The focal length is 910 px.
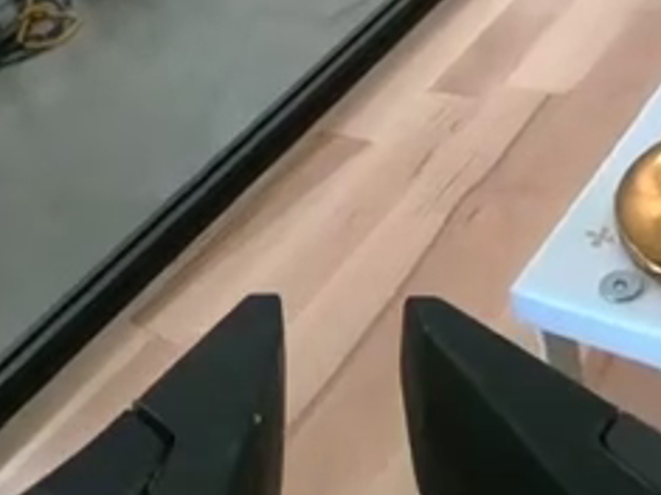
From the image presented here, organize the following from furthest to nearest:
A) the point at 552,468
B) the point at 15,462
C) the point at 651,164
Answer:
the point at 15,462 > the point at 651,164 > the point at 552,468

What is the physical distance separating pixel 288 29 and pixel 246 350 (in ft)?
8.209

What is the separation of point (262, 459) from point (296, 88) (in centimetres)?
52.1

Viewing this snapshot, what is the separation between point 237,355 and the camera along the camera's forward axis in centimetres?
8.8

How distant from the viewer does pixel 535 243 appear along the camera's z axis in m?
0.446

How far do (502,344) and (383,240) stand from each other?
38.5cm

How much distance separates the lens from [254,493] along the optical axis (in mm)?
74

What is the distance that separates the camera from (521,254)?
1.454 ft

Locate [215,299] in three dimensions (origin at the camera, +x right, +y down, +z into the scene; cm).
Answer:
(-6.2, 2.7, 48.3)

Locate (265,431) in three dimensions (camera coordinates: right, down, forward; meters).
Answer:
(-0.006, 0.016, 0.080)

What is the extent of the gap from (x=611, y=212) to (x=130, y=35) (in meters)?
2.728

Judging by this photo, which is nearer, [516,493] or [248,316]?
[516,493]

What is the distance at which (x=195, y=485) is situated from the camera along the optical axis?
0.064 meters

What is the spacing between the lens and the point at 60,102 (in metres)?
2.595

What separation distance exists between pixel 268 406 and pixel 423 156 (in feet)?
1.465

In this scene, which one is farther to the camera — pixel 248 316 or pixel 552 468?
pixel 248 316

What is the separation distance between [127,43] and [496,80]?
2.373 meters

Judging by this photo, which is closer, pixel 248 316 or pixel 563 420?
pixel 563 420

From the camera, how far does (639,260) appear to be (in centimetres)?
22.2

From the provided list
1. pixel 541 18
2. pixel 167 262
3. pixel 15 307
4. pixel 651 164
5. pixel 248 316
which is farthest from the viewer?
pixel 15 307

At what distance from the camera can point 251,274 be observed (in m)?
0.489

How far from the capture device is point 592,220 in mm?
242

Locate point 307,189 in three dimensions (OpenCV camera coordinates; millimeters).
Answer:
(-14, -34, 529)
